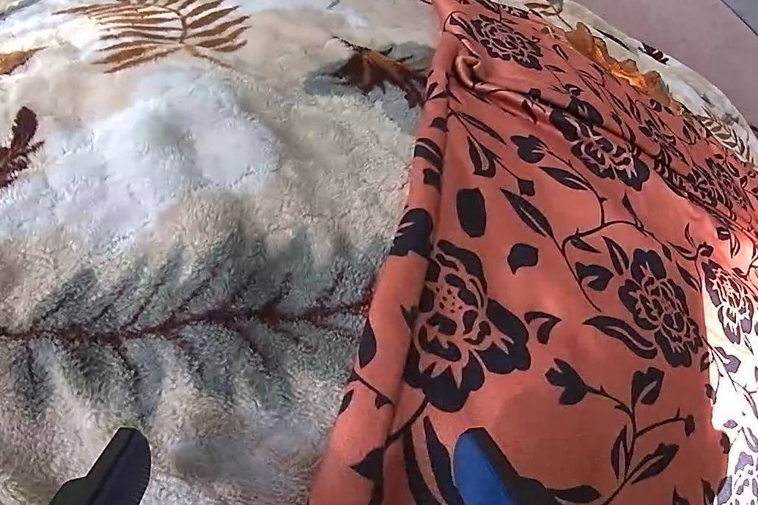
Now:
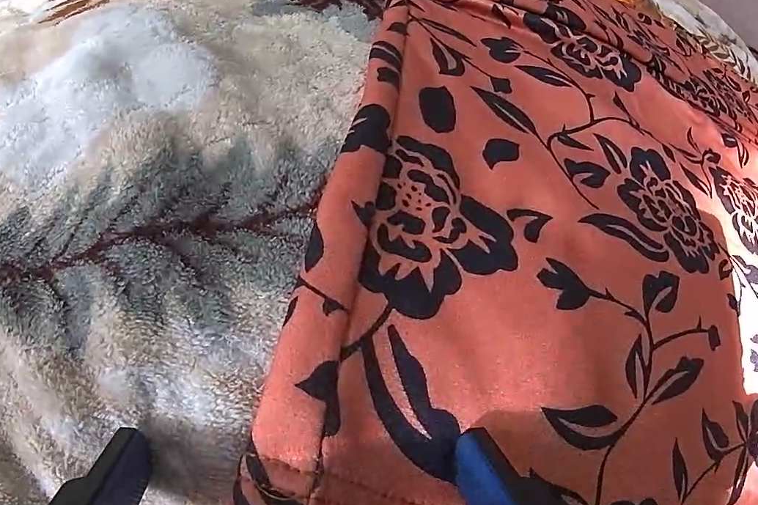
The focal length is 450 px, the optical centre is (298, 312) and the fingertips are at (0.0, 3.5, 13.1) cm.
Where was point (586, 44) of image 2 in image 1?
[603, 144]
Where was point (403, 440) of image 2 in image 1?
out of view
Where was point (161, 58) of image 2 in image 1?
[225, 133]
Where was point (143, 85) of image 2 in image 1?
[208, 160]
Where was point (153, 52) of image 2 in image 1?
[217, 125]
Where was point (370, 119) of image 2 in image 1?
[416, 224]
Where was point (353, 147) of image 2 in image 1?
[402, 251]
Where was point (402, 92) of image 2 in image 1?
[443, 195]
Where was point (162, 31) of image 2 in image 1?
[226, 104]
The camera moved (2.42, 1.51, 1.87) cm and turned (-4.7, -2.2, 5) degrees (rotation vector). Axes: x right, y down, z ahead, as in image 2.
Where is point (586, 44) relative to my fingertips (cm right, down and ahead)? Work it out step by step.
In image 1: (603, 144)
Lens distortion: too large to triangulate
Depth ≈ 18.7 cm
Right of the camera ≈ 16.7 cm
Down from the camera ≈ -15.6 cm
Offset = (right, down, depth) - fingertips = (16.7, -15.6, 18.7) - (0.0, 3.5, 13.1) = (16.7, -19.1, 5.6) cm
Between the fingers? no
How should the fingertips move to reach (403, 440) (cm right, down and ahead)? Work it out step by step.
In image 1: out of view, so can't triangulate
Depth ≈ 11.5 cm
Right of the camera ≈ 2.8 cm
Down from the camera ≈ 3.4 cm
Offset = (right, down, depth) - fingertips = (2.8, 3.4, 11.5) - (0.0, 3.5, 13.1) = (2.8, -0.1, -1.6) cm
Between the fingers? maybe
